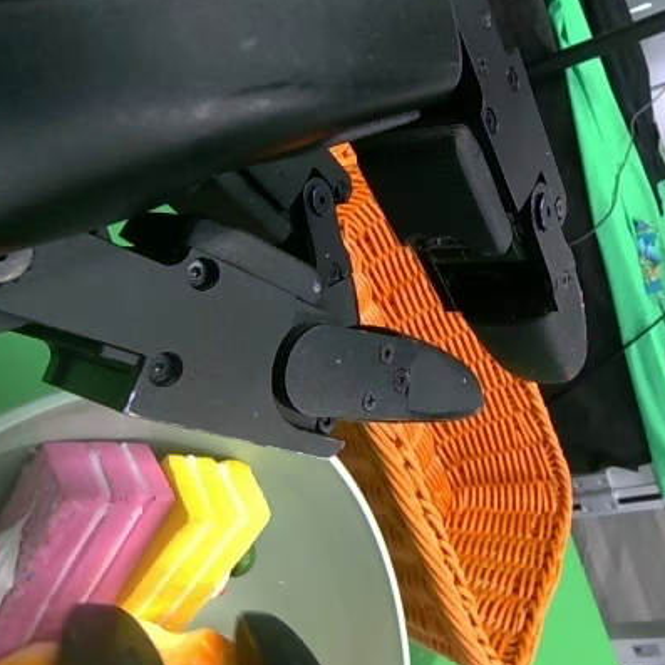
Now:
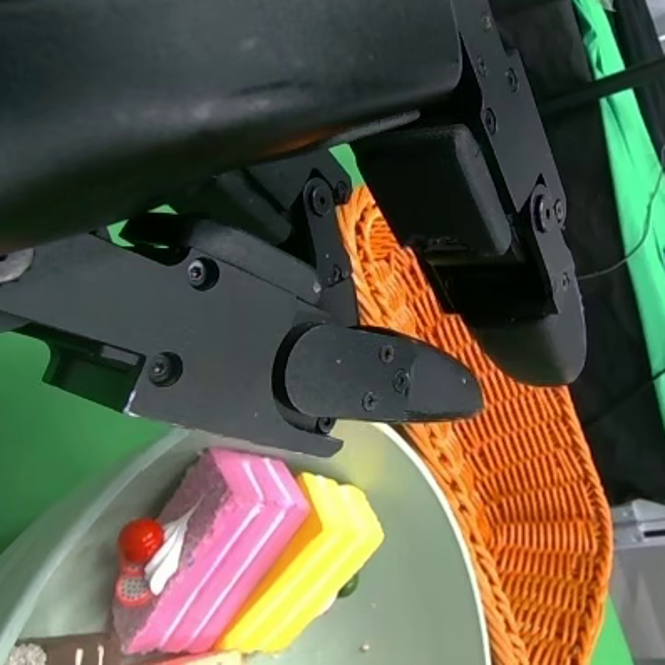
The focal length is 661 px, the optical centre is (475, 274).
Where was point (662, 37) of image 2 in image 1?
[633, 9]
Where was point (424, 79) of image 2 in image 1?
on the gripper
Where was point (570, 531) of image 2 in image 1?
[530, 492]
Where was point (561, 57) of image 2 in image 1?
[526, 28]
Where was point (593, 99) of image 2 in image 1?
[559, 69]
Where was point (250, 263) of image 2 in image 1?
on the gripper
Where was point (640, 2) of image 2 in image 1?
out of view
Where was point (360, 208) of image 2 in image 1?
hidden
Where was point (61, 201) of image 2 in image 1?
on the gripper
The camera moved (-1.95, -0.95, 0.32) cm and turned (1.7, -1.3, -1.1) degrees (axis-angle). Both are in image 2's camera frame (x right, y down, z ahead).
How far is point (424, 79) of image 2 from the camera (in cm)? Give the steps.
Match in image 1: it moves with the camera, so can't triangulate
Depth ≈ 8.7 cm
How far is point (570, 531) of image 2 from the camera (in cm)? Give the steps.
Match in image 1: (530, 492)
Lens distortion: small
With the camera's turn undone = (530, 492) rotated by (-1.7, 1.3, 1.1) degrees = (541, 516)
Parallax in x = 541 − 570 = -29 px
Pixels from centre = 541 − 475 = 66 px
Depth = (focal length × move right − pixels from centre × move ahead) / parallax = (661 × (-1.95) − 66 × 0.32) / (-29) = (-1288.95 − 21.12) / (-29) = -1310.07 / (-29) = 45.2 cm
